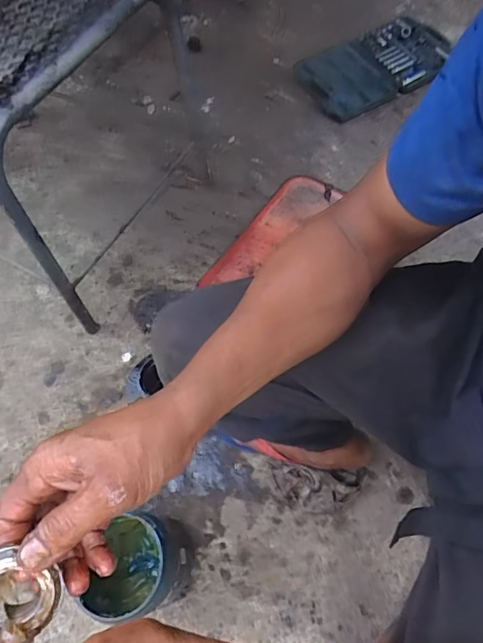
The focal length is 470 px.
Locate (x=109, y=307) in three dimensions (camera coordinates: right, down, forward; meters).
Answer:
(-0.276, -0.028, 0.985)

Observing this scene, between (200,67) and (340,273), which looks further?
(200,67)

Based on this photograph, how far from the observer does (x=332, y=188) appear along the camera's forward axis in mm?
1051

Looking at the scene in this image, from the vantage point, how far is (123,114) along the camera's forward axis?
4.205 feet

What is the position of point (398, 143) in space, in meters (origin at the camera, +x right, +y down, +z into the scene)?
(0.115, -0.130, 0.342)

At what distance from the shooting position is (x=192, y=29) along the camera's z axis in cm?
142.2

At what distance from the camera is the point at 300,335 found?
37.8cm

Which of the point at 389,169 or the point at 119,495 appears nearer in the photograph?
the point at 119,495

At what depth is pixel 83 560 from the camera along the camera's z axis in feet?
1.012

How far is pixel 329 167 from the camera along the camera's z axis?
3.586 ft

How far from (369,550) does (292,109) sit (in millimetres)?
986

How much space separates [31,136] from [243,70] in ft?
1.939

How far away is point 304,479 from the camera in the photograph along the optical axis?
76.8cm

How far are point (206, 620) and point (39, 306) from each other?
67.9cm

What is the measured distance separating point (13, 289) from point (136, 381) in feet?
1.290

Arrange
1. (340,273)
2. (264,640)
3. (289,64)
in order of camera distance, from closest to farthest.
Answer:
(340,273) → (264,640) → (289,64)

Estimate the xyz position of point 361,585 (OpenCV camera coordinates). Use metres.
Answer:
(0.185, 0.407, 0.722)

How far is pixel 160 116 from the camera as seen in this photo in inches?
48.85

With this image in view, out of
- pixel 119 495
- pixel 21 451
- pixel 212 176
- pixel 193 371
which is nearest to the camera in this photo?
pixel 119 495

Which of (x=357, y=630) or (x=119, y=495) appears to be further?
(x=357, y=630)

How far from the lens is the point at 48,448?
289 millimetres

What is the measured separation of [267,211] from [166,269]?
10.15 inches

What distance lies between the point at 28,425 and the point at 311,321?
2.322ft
